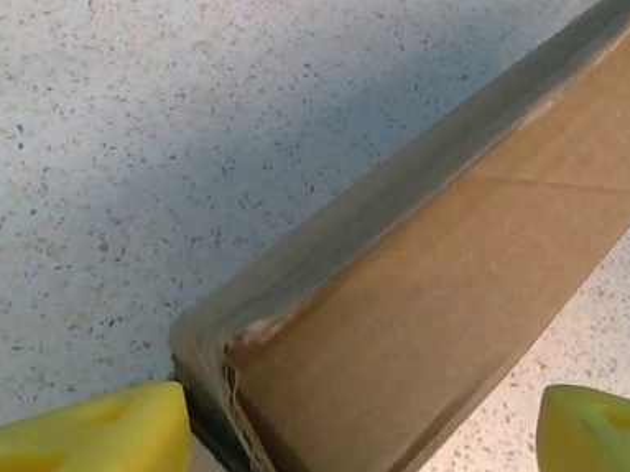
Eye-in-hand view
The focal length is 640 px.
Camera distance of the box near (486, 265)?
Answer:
around 15.2 centimeters
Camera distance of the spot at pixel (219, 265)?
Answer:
around 32.5 centimeters
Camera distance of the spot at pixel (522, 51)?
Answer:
around 45.0 centimeters
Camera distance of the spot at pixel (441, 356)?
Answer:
around 14.0 centimeters
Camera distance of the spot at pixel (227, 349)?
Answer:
around 11.5 centimeters
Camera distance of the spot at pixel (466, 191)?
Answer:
around 15.5 centimeters
